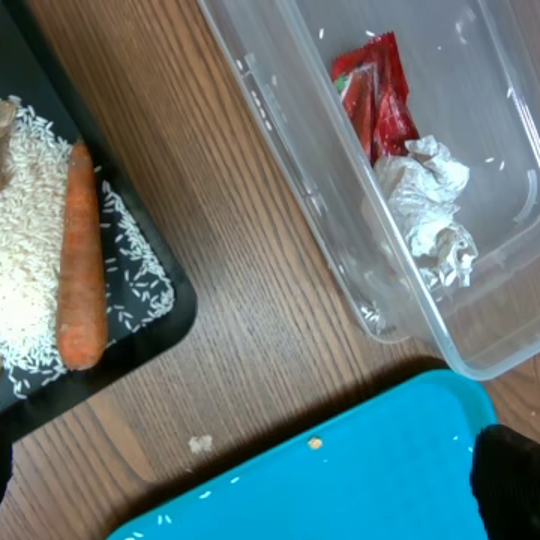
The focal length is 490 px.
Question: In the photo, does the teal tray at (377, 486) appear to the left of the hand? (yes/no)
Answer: No.

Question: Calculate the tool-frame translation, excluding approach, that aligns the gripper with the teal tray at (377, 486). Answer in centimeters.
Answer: It's 10 centimeters right and 22 centimeters down in the gripper's frame.

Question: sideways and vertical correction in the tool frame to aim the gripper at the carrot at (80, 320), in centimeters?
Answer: To center the carrot at (80, 320) on the tool axis, the gripper moves 9 centimeters left and 7 centimeters down.

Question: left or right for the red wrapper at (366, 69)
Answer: Right, as far as I can tell.

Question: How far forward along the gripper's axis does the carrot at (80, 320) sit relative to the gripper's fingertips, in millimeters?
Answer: The carrot at (80, 320): 154 millimeters.

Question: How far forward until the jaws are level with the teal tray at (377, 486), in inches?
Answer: 7 inches from the fingertips.

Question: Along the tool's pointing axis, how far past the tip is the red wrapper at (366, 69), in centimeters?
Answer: The red wrapper at (366, 69) is 24 centimeters ahead.

